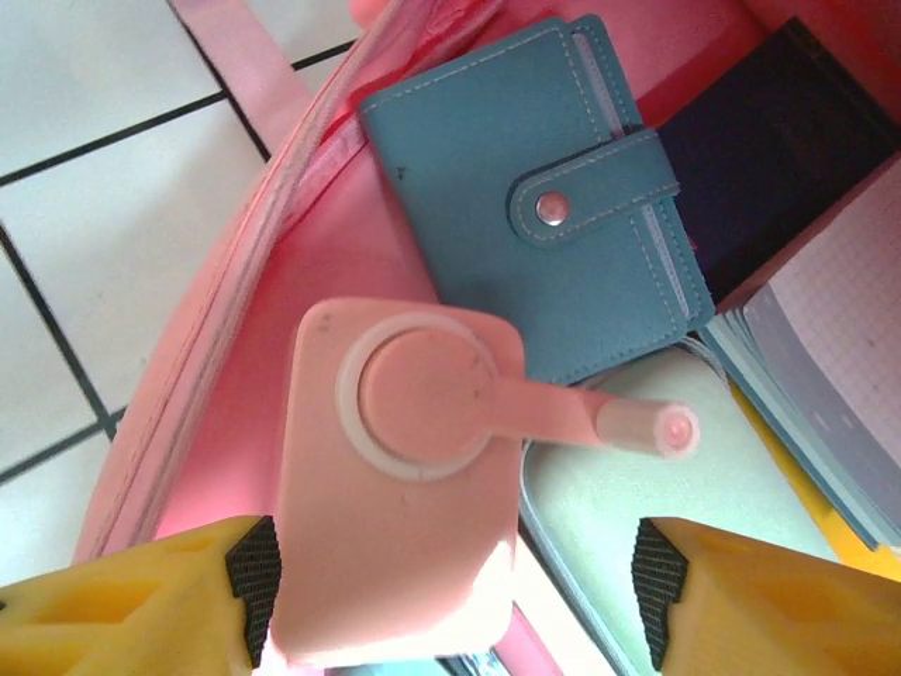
Question: Which direction, right or left, do you sweep the grid-paper notebook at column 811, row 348 to get it farther from the gripper, as the camera sees it?
Answer: right

Question: If I crop a thin strip at a time from the left side, which of the stitched teal wallet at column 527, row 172 or the grid-paper notebook stays in the picture longer?
Answer: the grid-paper notebook

Question: Is the stitched teal wallet's center x pixel coordinate greater than the dark book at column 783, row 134's?
Answer: no

Question: Left or right: which direction should I push the dark book to close its gap with the photo's centre line?
Answer: left

Question: If you scatter-plot the objects' pixel coordinates on matplotlib's default y-up axes without inverting them, which of the dark book or the grid-paper notebook is plotted higher?
Answer: the grid-paper notebook

Question: In top-left-origin pixel coordinates, would checking whether the y of the stitched teal wallet exceeds the y of the grid-paper notebook return true?
Answer: no

